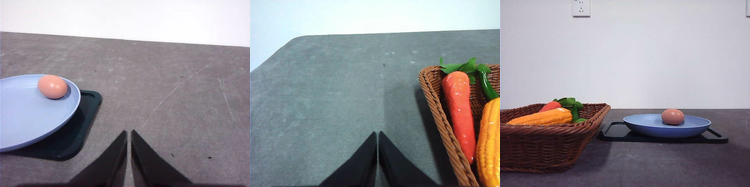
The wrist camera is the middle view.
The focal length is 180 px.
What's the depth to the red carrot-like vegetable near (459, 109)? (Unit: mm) 248 millimetres
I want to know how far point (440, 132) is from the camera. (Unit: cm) 19.8 centimetres
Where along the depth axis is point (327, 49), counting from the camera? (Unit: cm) 59.1 centimetres
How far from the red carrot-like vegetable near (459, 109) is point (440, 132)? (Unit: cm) 6.9 centimetres
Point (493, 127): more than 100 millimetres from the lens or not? Yes
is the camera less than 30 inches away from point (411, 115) Yes
